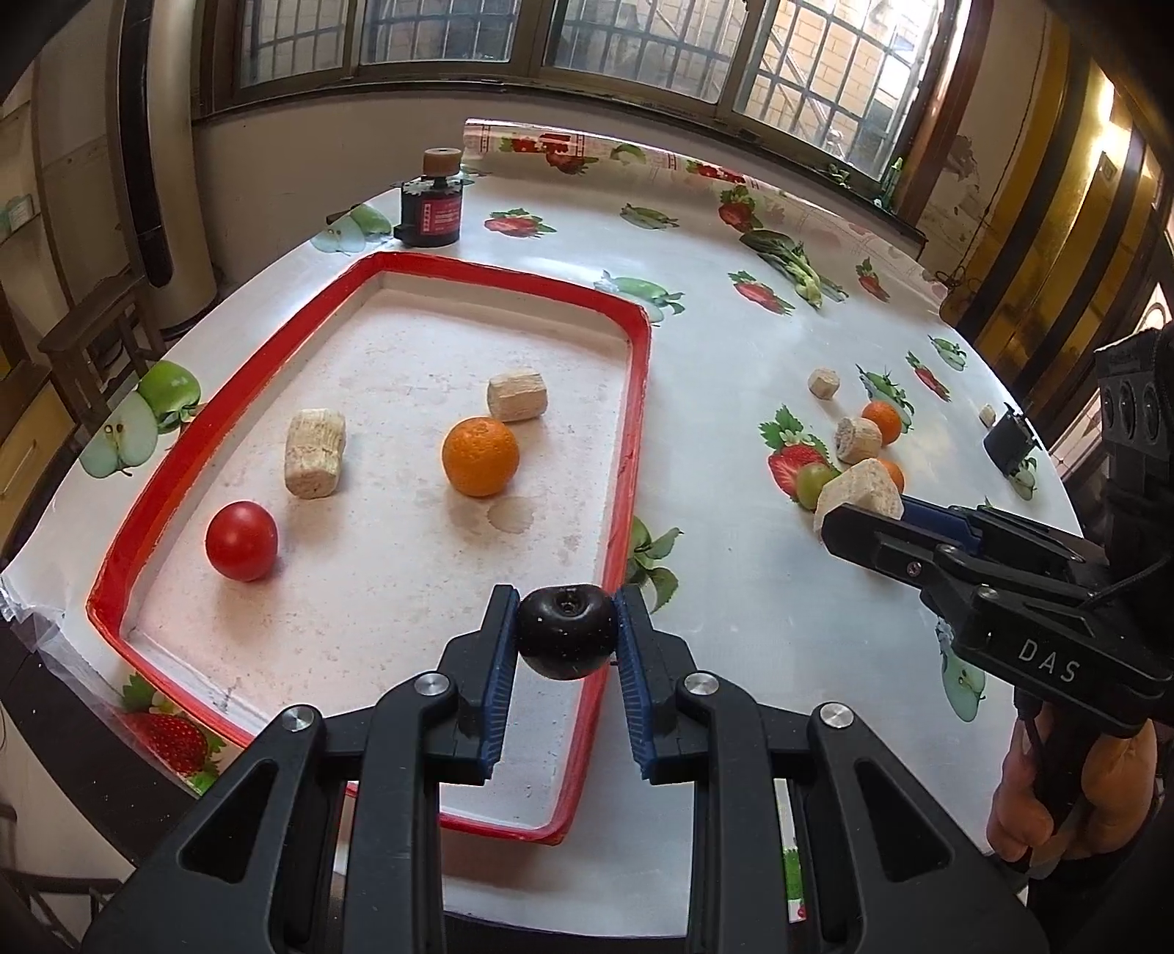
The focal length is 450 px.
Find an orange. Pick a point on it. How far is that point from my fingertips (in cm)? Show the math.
Where the fingertips would meet: pixel (563, 599), depth: about 13.1 cm
Orange: pixel (478, 455), depth: about 18.5 cm
Ahead = object depth - fingertip depth = 18.5 - 13.1 = 5.4 cm
Right of the fingertips: about -3.5 cm
Down from the fingertips: about -4.6 cm
Distance = sqrt(ahead^2 + right^2 + down^2) = sqrt(5.4^2 + (-3.5)^2 + (-4.6)^2) = 7.9 cm
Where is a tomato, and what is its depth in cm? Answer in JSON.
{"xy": [242, 534], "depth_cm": 14.0}
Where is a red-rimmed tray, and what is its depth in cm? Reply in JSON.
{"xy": [503, 312], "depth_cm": 30.0}
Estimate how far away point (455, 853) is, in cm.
11.1
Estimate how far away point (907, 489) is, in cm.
27.6
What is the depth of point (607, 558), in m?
0.182
